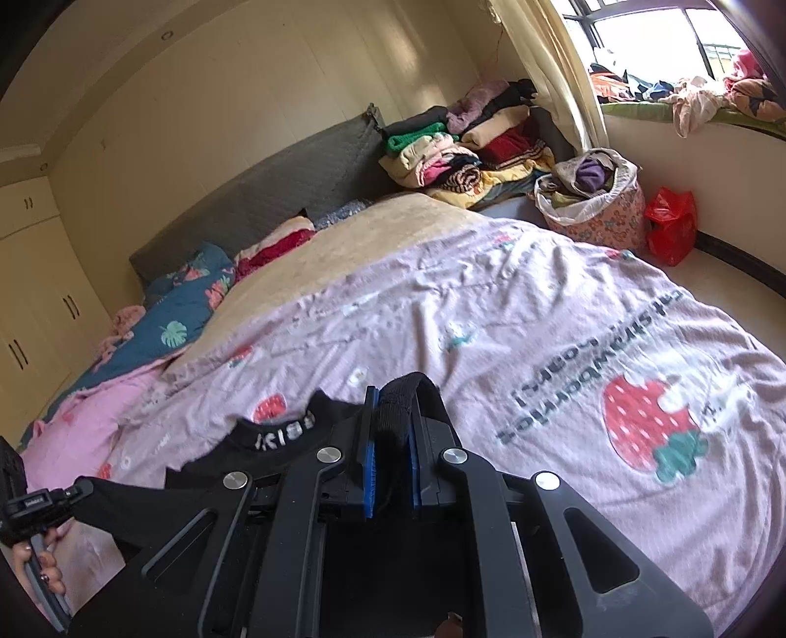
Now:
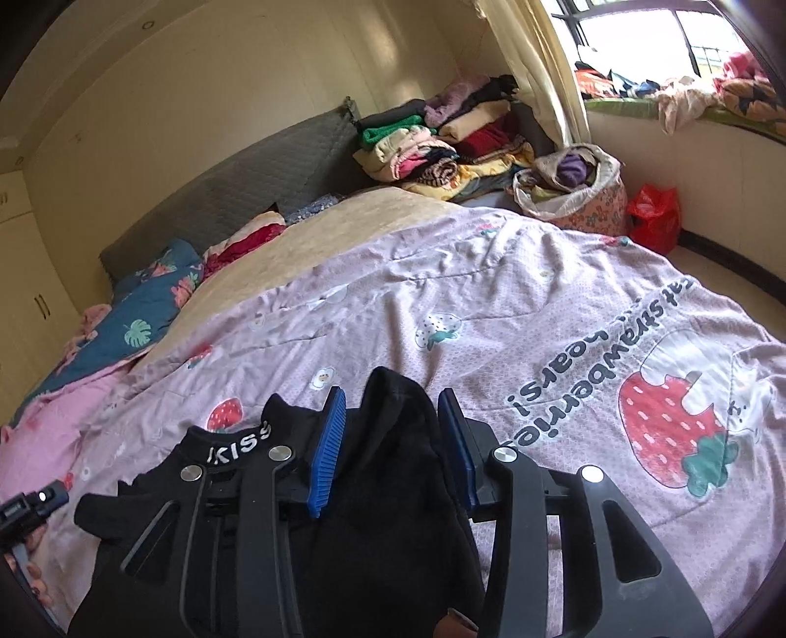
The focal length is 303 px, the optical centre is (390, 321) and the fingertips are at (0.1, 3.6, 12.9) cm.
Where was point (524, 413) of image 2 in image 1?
[522, 405]
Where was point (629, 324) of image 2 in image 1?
[618, 332]
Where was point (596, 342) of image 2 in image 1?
[587, 348]
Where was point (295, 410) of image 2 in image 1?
[336, 403]
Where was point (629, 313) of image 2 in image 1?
[619, 323]
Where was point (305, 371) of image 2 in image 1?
[343, 369]
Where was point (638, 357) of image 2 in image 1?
[623, 361]
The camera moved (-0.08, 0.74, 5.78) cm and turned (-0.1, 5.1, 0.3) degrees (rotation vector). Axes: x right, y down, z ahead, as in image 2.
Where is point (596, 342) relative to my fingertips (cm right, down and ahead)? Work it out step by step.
In image 1: (587, 348)
Lens distortion: large, but it mostly cancels out here
Corrected for the turn = (587, 348) rotated by (0.1, -5.1, -0.3) degrees = (551, 345)
Shift in x = 551 - 596 = -45 px
Pixels from centre = 551 - 390 = 161 px
Depth = (focal length * move right - pixels from centre * move ahead) / shift = (303 * (-0.08) - 161 * 5.78) / (-45) = (-24.24 - 930.58) / (-45) = -954.82 / (-45) = 21.2 cm
Right of the camera ~ 17.4 cm
Down from the camera ~ 1.8 cm
Offset = (right, down, depth) - fingertips = (17.4, 1.8, 21.2) - (0.1, 3.6, 12.9) = (17.3, -1.8, 8.3) cm
Between the fingers? no
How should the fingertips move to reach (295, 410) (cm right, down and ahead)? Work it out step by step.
In image 1: (336, 403)
Lens distortion: too large to triangulate
Estimated depth ~ 26.9 cm
Right of the camera ~ -9.0 cm
Down from the camera ~ 8.4 cm
Offset = (right, down, depth) - fingertips = (-9.0, 8.4, 26.9) - (0.1, 3.6, 12.9) = (-9.1, 4.8, 14.0) cm
Between the fingers? no
